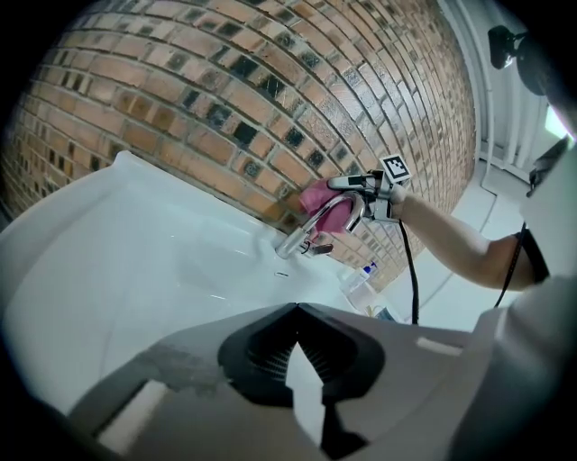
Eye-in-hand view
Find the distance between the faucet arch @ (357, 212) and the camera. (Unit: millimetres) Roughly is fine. approximately 233 millimeters
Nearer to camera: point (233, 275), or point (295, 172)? point (233, 275)
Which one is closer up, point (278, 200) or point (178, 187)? point (178, 187)
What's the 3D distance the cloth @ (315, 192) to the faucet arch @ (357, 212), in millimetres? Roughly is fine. approximately 139 millimeters
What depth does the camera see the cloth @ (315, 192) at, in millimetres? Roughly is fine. approximately 337 millimeters
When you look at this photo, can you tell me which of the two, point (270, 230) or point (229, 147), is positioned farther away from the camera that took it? point (270, 230)
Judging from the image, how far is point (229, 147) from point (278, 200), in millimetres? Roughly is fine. approximately 190 millimeters
